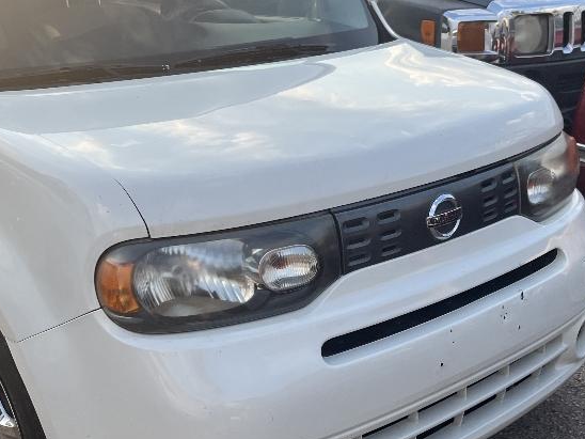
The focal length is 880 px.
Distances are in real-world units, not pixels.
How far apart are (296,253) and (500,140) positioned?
71cm

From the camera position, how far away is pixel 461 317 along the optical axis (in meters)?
2.11

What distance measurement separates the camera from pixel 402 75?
104 inches

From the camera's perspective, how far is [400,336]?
202 cm

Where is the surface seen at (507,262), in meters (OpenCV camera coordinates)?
(0.55, 0.11, 2.24)

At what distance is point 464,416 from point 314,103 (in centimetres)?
91

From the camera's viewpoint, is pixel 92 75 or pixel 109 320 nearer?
pixel 109 320

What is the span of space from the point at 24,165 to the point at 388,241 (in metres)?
0.85

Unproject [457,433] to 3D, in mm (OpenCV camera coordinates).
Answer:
(419, 542, 2222)

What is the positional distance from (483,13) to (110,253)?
3559mm

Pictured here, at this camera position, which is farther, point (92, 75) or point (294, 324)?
point (92, 75)

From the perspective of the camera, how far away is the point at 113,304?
1.85 meters

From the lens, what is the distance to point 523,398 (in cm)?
238

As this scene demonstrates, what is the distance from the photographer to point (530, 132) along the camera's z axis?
242 cm

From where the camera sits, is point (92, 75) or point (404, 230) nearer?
point (404, 230)

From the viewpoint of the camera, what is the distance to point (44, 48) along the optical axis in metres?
2.56

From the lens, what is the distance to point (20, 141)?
6.78 feet

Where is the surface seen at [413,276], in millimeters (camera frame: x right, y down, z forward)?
(286, 134, 2073)

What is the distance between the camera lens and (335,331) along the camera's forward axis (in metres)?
1.92

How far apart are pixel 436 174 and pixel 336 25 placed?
3.85ft

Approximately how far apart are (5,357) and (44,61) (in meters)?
0.87
